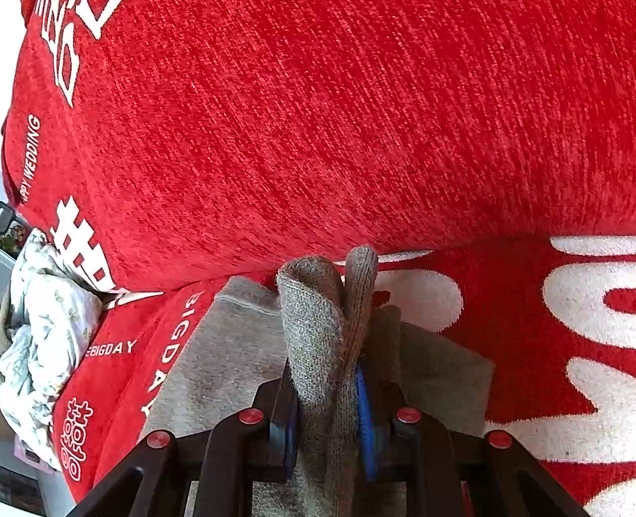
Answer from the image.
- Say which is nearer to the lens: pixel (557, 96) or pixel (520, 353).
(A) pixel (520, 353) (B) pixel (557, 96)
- (B) pixel (557, 96)
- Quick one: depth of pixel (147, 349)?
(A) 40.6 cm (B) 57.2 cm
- (A) 40.6 cm
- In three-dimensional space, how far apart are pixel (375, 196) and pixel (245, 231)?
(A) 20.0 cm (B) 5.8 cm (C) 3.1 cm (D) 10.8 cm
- (D) 10.8 cm
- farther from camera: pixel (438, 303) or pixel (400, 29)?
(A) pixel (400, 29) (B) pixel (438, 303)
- (B) pixel (438, 303)
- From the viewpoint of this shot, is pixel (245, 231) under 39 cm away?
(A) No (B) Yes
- (B) Yes
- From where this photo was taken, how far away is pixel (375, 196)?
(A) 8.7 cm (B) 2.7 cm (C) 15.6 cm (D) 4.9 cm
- (C) 15.6 cm
